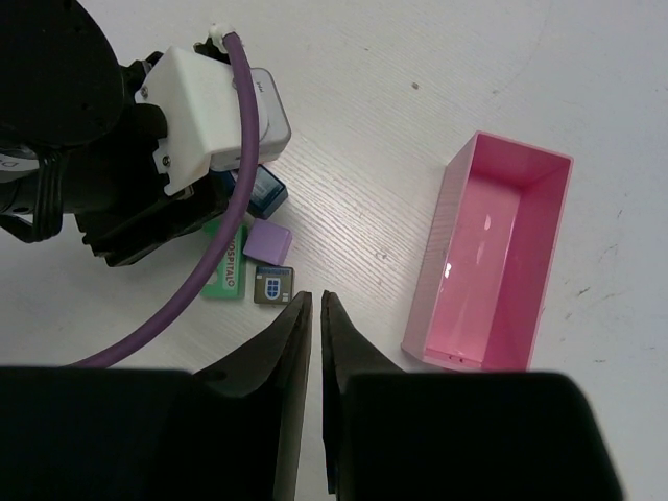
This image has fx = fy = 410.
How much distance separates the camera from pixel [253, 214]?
34.2 cm
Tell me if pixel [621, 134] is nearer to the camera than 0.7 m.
Yes
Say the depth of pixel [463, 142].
36.5 cm
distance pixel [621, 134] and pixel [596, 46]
8.7 cm
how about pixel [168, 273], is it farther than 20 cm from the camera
Yes
